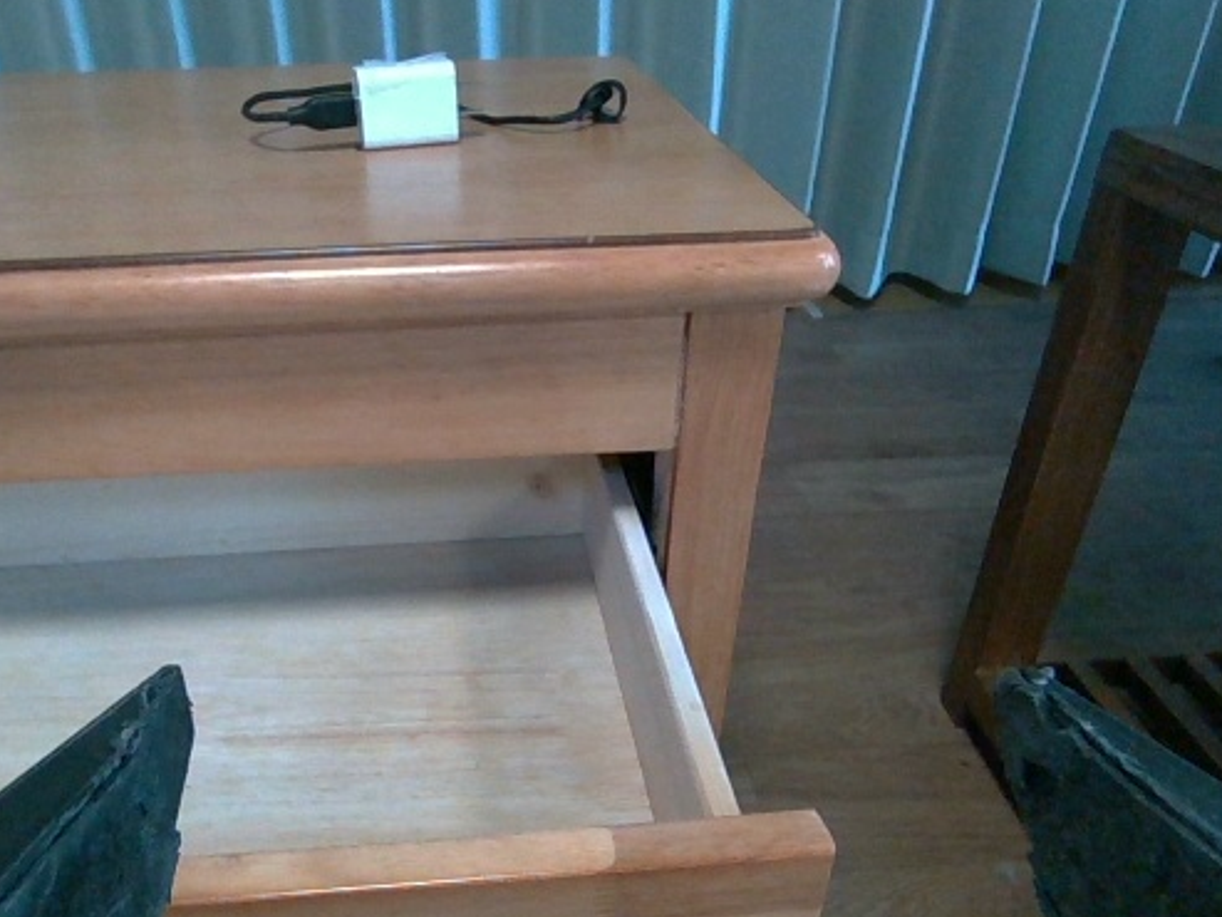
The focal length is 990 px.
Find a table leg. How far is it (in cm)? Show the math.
Pixel: (1126, 254)
Endpoints: (1018, 450), (1100, 478)
Size in the image = √((1100 - 1018)² + (478 - 450)²) = 87 px
Actual size ≈ 5.9 cm
Depth = focal length × actual size / size in the image = 990 × 5.9 / 87 = 67.1 cm
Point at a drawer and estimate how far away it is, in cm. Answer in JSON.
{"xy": [526, 905], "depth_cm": 24.4}
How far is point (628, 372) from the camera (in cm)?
38.1
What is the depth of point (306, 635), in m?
0.472
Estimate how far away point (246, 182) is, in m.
0.432
